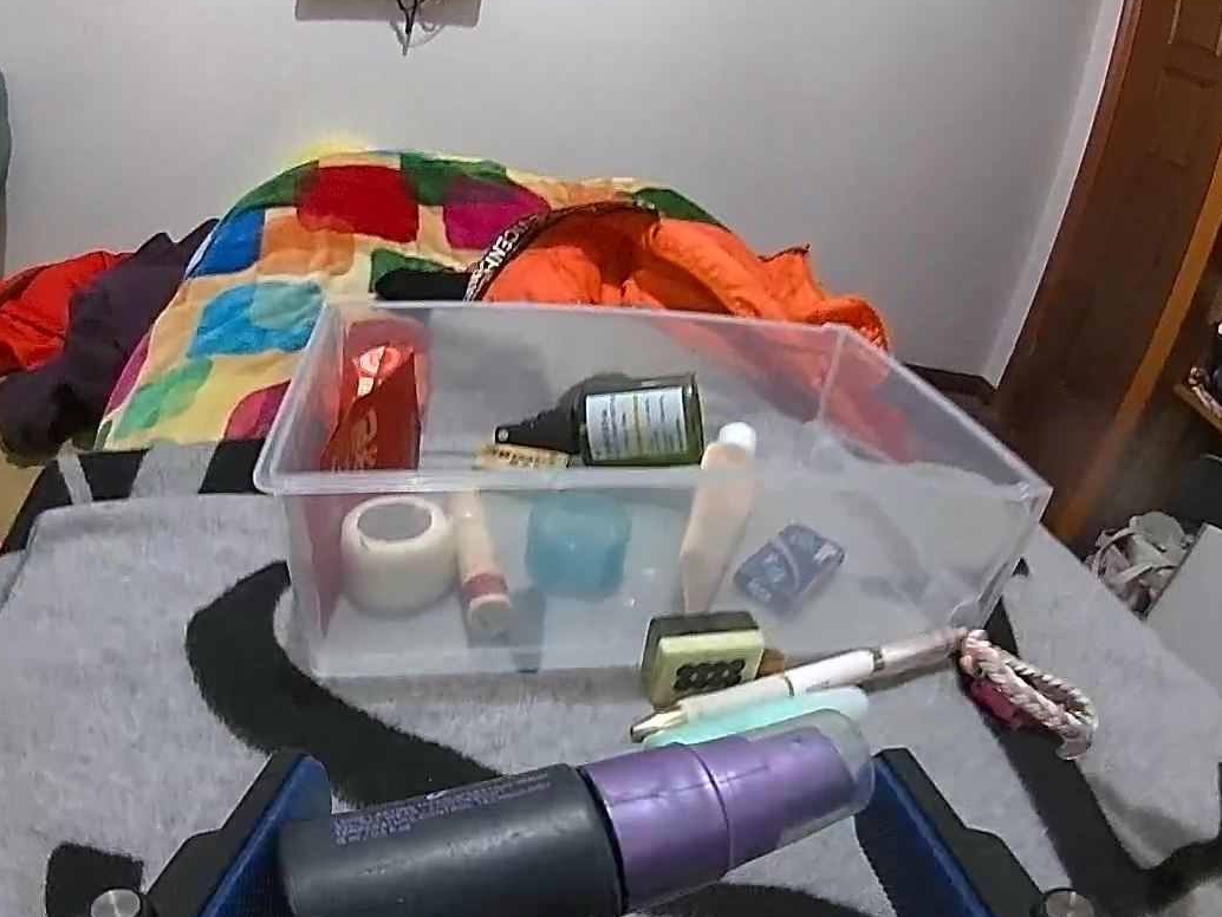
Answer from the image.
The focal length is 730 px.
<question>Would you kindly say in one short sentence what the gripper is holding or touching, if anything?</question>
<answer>The gripper is holding a dark grey and purple bottle with a clear cap.</answer>
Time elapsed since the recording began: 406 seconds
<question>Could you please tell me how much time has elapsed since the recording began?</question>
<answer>406 seconds</answer>
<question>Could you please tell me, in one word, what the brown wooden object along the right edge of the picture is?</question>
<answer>Door</answer>
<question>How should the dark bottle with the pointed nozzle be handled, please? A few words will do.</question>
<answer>Grip its body, avoiding the nozzle</answer>
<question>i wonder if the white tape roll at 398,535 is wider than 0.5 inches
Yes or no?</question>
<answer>Yes.</answer>
